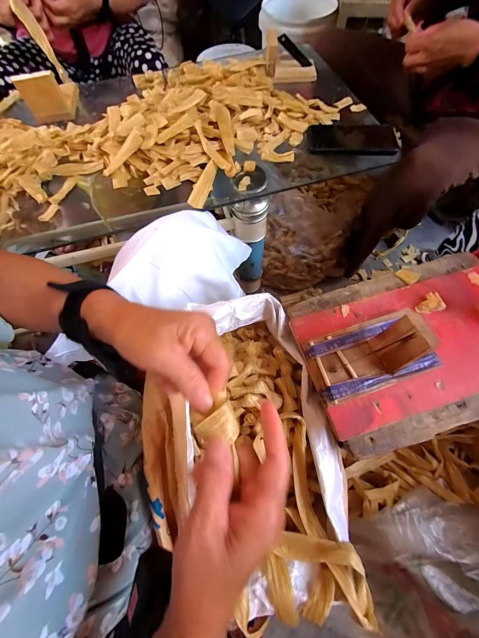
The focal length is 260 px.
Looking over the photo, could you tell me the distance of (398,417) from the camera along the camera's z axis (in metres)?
0.324

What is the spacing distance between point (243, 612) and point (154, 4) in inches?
71.94

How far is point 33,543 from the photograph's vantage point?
0.691 ft

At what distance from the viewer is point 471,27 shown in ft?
1.468

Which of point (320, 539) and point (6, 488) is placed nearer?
point (6, 488)

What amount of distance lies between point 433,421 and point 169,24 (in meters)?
1.828

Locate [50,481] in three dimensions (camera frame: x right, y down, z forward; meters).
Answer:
(-0.167, 0.144, 0.230)

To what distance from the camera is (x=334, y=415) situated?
1.067 ft

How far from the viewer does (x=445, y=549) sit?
484mm

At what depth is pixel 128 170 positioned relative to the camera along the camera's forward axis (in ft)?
1.579

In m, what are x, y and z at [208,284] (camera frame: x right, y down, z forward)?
(-0.052, -0.059, 0.439)

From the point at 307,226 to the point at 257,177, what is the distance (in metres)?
0.296

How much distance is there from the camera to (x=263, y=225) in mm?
567

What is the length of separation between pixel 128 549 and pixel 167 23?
1.862m

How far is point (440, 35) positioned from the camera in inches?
17.93

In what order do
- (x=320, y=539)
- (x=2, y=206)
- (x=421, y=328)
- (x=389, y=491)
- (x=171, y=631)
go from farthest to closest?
(x=389, y=491) > (x=2, y=206) > (x=320, y=539) > (x=421, y=328) > (x=171, y=631)

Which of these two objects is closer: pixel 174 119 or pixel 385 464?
pixel 174 119

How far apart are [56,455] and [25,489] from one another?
0.029 meters

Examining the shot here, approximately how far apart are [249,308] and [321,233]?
0.499 metres

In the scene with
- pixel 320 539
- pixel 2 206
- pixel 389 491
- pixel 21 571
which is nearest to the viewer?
pixel 21 571

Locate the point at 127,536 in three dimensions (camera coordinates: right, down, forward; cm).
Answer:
(-12.3, 23.8, 28.4)

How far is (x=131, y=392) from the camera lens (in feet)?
1.190

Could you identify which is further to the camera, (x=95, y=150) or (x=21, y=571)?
(x=95, y=150)
